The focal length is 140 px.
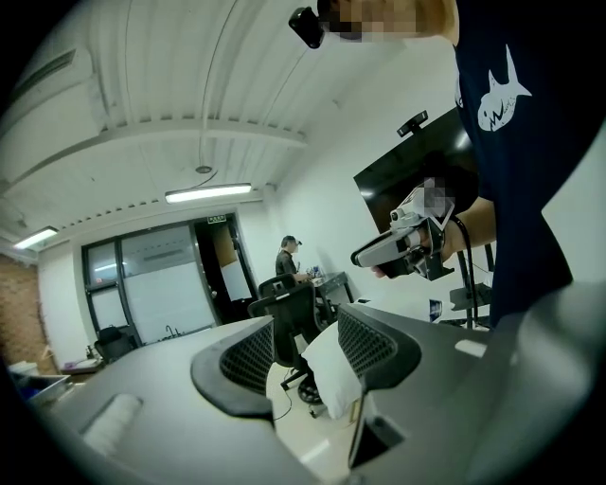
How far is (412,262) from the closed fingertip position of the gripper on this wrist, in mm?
209

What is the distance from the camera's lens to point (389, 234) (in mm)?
245

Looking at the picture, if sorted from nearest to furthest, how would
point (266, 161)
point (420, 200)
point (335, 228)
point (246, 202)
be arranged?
point (420, 200), point (335, 228), point (266, 161), point (246, 202)

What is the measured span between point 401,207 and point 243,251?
9.788 feet

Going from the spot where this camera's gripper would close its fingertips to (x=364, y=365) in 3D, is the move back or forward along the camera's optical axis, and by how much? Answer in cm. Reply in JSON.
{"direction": "back", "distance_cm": 4.9}

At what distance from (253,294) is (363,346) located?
3143mm

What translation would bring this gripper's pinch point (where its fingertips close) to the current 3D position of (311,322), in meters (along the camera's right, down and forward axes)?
(0.047, 0.645, 0.963)

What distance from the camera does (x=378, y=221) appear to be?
98.6cm

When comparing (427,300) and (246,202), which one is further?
(246,202)

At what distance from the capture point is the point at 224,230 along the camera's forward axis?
2.936 meters

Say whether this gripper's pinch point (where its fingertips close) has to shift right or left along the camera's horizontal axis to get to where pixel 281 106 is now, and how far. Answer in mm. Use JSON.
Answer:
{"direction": "left", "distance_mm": 285}

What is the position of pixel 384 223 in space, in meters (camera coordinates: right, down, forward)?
(0.574, -0.106, 0.952)

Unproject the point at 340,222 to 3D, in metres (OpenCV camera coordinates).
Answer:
(0.455, -0.204, 1.815)

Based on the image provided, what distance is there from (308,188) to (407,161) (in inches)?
61.78

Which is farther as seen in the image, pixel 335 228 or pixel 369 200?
pixel 335 228

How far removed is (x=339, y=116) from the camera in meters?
1.417

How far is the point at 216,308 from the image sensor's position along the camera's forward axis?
2289mm

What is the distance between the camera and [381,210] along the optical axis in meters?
0.954

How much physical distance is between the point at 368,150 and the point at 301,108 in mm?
992

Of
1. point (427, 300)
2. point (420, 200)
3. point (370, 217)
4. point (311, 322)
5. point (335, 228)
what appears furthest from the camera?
point (335, 228)

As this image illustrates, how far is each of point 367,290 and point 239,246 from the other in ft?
8.382

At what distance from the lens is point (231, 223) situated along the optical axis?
2.937m

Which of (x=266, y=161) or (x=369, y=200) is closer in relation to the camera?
(x=369, y=200)

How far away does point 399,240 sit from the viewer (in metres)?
0.195

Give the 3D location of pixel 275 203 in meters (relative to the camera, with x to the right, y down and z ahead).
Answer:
(-0.638, -0.732, 2.933)

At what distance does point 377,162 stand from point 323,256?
5.139ft

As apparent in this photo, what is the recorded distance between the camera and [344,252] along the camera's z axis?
1863mm
